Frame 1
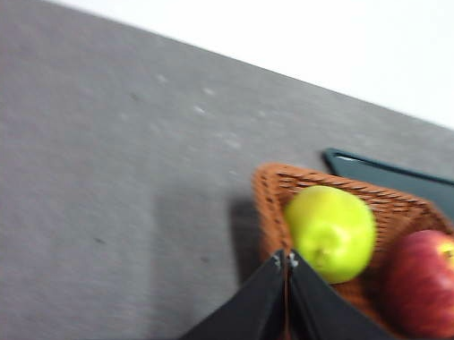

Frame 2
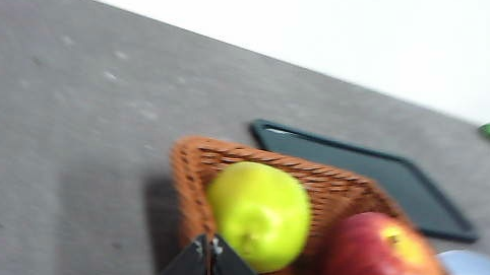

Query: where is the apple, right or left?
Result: Right.
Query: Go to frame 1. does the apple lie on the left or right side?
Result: Right.
